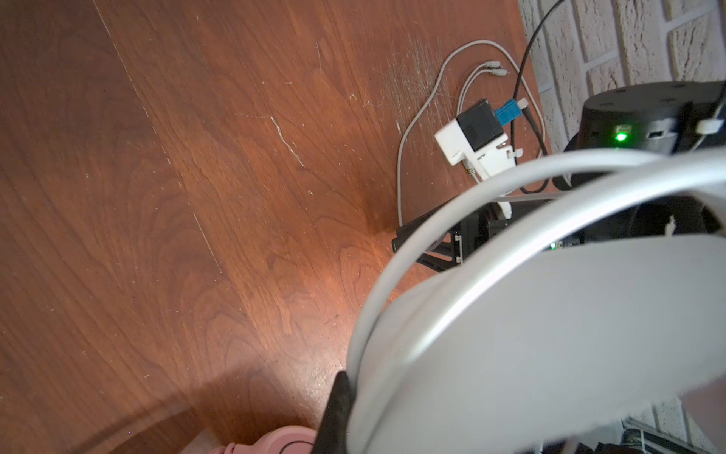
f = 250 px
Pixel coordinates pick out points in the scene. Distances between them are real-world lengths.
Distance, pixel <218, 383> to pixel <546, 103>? Roughly 27.3 inches.
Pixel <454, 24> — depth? Approximately 14.7 inches.
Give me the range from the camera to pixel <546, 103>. Close to 20.4 inches.
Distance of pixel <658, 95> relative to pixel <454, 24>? Roughly 11.7 inches.
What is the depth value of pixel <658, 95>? Maybe 6.4 inches.
